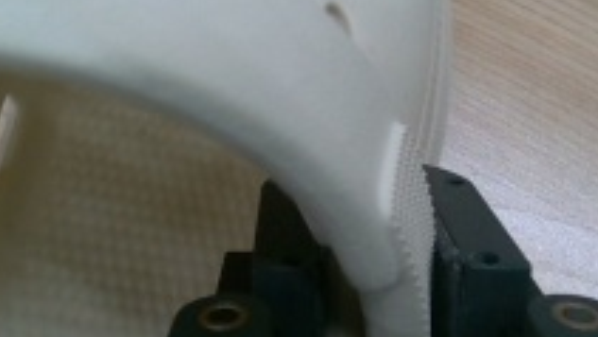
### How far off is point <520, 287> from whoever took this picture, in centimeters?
It's roughly 7.5 centimeters from the lens.

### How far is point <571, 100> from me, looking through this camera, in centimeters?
I'd estimate 17.5 centimeters.

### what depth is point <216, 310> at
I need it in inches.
Estimated at 2.9 inches.

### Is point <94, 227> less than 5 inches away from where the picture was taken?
No

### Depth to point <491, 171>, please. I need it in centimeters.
That's 17.2 centimeters.

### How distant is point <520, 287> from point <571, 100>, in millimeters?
Looks like 118 millimeters.

